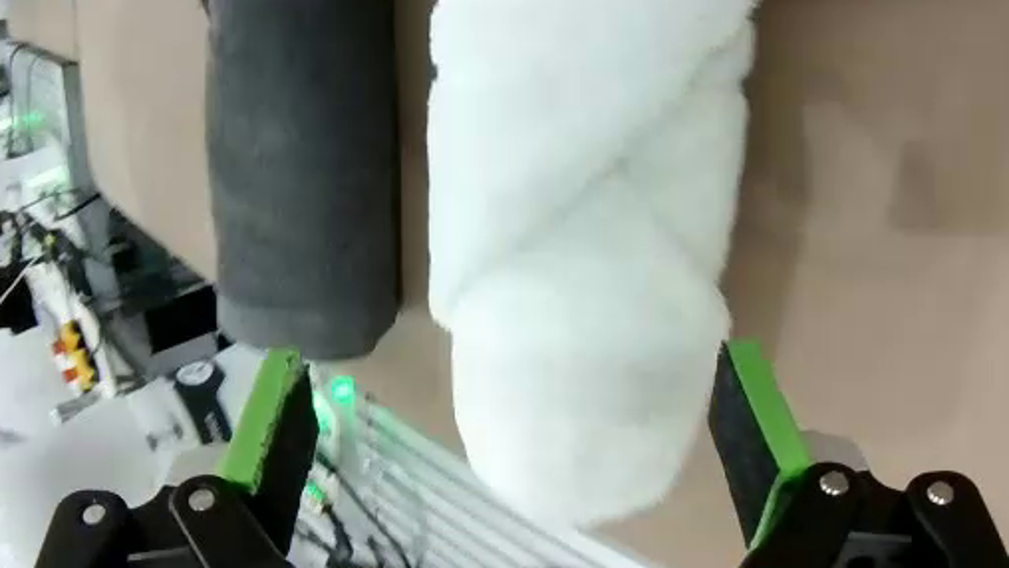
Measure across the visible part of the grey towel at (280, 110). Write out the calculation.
True size ≈ 8.3 cm
Edges: (206, 113), (399, 106)
Size in pixels = √((399 - 206)² + (113 - 106)²) = 193 px
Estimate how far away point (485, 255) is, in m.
0.173
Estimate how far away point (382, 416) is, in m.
0.667
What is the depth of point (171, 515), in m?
0.089
